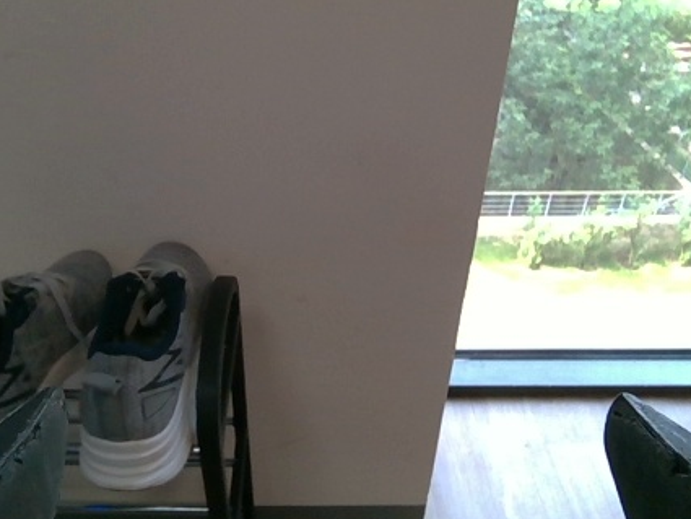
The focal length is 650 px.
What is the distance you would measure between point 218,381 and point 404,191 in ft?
0.79

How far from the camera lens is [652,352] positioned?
1.38m

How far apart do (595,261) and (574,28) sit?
45.8 centimetres

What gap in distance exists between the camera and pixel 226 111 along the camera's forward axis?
0.55 metres

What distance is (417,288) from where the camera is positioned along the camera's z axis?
2.188 ft

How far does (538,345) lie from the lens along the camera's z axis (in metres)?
1.35

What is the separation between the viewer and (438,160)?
593mm

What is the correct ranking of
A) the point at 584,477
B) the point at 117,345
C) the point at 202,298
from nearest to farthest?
the point at 117,345 → the point at 202,298 → the point at 584,477

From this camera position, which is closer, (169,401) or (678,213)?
(169,401)

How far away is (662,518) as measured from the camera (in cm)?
9.0

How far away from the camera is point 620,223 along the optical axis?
1.21m

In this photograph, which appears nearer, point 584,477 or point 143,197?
point 143,197

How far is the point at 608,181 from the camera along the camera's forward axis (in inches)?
45.32

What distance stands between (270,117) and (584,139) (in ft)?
2.32

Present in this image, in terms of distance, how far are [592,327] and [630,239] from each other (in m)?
0.21

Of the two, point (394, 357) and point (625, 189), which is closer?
point (394, 357)

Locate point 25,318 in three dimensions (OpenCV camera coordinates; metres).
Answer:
(-0.245, 0.045, 0.473)

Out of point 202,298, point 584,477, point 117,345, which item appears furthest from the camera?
point 584,477

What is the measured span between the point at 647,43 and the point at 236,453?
2.722ft

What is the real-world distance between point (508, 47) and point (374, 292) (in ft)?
0.85

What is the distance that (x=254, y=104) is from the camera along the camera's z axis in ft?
1.80

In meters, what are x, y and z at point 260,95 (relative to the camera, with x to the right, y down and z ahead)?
(-0.072, -0.139, 0.545)

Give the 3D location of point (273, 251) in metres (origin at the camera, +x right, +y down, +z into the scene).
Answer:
(-0.070, -0.008, 0.625)
